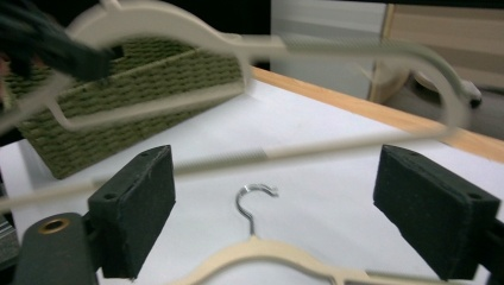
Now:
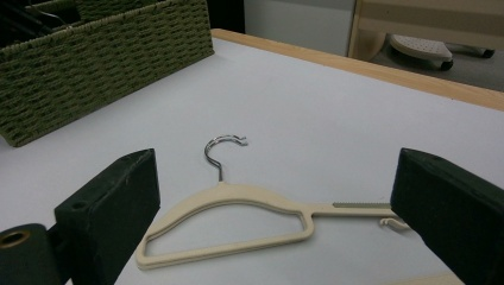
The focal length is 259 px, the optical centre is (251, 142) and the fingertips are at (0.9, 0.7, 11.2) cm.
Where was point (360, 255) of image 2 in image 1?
out of view
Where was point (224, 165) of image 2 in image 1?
[256, 217]
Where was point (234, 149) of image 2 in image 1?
[265, 199]
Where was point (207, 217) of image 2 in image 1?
[238, 273]
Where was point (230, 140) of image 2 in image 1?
[260, 190]
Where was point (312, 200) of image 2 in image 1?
[344, 263]
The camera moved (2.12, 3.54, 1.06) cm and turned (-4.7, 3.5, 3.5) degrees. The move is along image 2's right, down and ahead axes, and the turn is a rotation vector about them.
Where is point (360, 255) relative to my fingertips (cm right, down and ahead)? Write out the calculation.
Same point in image 1: out of view, so can't triangulate
Depth by eye ≈ 20.8 cm
Right of the camera = (x - centre x) * depth / focal length = (360 - 251) * 20.8 / 259 = 8.8 cm
Down from the camera = (y - centre y) * depth / focal length = (255 - 142) * 20.8 / 259 = 9.1 cm
Offset = (right, down, depth) - fingertips = (8.8, 9.1, 20.8) - (0.9, 0.7, 11.2) = (7.9, 8.4, 9.6) cm
Between the fingers? no
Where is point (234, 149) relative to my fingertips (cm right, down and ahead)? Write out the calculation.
Same point in image 1: (265, 199)
Lens distortion: small
With the camera's turn undone = (265, 199) rotated by (4.7, -3.5, -3.5) degrees = (252, 177)
Disparity in y = 177 - 149 = 28 px
Pixels from centre = 177 - 142 = 35 px
Depth = (focal length * move down - pixels from centre * move ahead) / disparity = (259 * 3.54 - 35 * 1.06) / 28 = (916.86 - 37.1) / 28 = 879.76 / 28 = 31.4 cm
Right of the camera = (x - centre x) * depth / focal length = (234 - 251) * 31.4 / 259 = -2.1 cm
Down from the camera = (y - centre y) * depth / focal length = (149 - 142) * 31.4 / 259 = 0.8 cm
Offset = (right, down, depth) - fingertips = (-2.1, 0.8, 31.4) - (0.9, 0.7, 11.2) = (-3.0, 0.1, 20.2) cm
Between the fingers? no
